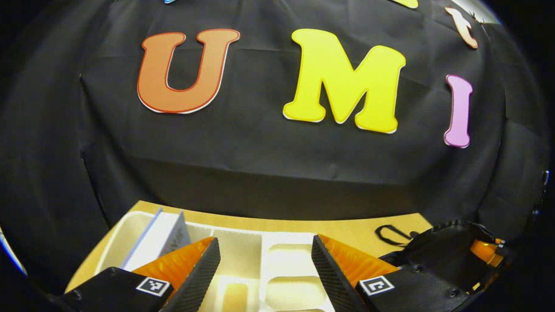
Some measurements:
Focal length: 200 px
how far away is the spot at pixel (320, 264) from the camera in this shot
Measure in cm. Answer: around 11.3 cm
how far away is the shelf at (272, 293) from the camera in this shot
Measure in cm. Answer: around 19.8 cm
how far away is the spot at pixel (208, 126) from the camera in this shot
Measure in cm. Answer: around 48.2 cm
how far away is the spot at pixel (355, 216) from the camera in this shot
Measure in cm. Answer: around 62.7 cm
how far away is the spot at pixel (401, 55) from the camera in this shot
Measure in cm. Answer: around 44.0 cm
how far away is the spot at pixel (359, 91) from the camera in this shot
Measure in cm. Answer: around 47.6 cm
